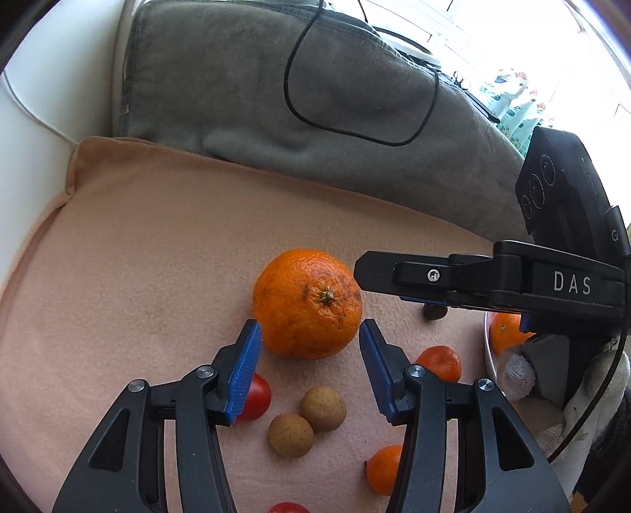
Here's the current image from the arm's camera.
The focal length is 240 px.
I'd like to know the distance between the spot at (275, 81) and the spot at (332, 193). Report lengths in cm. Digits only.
15
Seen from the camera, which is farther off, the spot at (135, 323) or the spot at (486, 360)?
spot at (486, 360)
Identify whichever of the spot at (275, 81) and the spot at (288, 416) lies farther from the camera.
spot at (275, 81)
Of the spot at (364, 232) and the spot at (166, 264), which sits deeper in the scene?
spot at (364, 232)
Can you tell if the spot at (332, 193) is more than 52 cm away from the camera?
No.
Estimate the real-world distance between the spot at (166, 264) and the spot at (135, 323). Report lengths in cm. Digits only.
5
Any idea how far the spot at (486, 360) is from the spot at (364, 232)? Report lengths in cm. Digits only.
20
